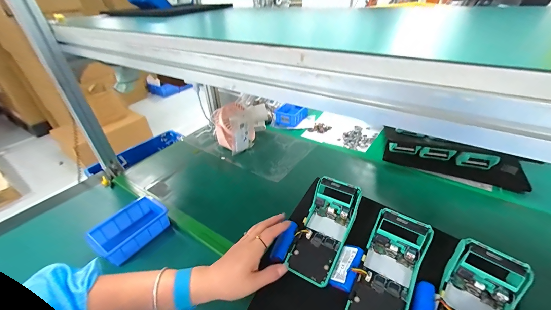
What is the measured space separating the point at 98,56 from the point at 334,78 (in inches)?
18.63

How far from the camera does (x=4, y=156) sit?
1755 mm

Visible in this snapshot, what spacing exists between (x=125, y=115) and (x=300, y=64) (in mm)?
2080

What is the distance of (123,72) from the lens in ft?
2.000

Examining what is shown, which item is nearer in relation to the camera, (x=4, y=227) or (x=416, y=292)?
(x=416, y=292)

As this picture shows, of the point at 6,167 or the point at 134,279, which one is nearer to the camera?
the point at 134,279

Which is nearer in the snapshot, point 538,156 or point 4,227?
point 538,156

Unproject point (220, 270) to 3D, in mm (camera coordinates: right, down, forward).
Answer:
(-79, 166, 351)

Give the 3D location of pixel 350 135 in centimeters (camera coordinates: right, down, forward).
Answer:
(26.9, -7.0, 88.0)

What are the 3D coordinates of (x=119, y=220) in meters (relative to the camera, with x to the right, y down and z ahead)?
(-0.354, 0.149, 0.557)

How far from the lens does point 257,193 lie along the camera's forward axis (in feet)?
2.413

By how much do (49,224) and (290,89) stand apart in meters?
0.735

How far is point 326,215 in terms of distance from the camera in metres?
0.452

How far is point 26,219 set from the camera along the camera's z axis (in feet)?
1.902

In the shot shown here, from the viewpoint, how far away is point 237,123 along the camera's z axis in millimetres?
748

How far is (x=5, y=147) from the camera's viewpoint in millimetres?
1762

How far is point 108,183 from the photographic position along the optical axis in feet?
2.288

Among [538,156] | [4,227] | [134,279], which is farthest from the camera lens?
[4,227]

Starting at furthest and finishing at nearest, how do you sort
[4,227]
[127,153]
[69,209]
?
[127,153] > [69,209] > [4,227]

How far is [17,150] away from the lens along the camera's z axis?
177.6cm

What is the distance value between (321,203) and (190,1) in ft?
2.320

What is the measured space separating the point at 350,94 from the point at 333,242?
0.917ft

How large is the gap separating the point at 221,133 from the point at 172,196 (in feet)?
0.727
